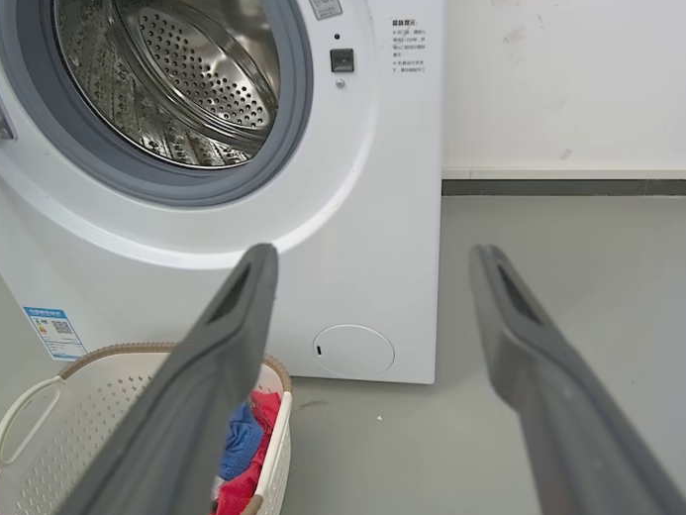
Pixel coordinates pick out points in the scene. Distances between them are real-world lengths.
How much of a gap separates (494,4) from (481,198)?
1.418ft

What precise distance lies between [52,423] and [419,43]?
59.1 centimetres

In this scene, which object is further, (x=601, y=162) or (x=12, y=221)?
(x=601, y=162)

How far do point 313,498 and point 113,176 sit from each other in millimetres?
464

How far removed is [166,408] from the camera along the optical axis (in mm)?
73

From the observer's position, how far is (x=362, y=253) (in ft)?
1.897

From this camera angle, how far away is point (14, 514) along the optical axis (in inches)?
20.31

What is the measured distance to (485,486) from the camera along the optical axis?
615mm

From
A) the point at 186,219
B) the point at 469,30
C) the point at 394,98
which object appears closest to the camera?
the point at 394,98

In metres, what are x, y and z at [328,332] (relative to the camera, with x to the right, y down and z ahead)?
(-0.020, 0.100, 0.670)

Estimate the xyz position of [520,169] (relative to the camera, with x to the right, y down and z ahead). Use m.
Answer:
(0.406, -0.201, 1.100)

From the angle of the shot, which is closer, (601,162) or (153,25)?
(153,25)

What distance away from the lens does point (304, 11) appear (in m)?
0.442

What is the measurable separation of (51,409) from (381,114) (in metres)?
0.514

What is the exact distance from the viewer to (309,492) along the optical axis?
0.632m

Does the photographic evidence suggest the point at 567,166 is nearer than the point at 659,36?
No

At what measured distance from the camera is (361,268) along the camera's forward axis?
0.594 metres

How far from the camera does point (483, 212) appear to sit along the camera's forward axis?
1.114 metres

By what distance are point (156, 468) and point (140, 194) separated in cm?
58.7

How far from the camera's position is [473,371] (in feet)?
2.488

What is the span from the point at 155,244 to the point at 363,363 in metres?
0.323

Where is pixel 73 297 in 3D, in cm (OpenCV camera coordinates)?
(-37.8, 5.6, 70.7)

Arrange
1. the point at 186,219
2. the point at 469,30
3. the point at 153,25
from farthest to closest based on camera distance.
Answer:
the point at 469,30
the point at 153,25
the point at 186,219
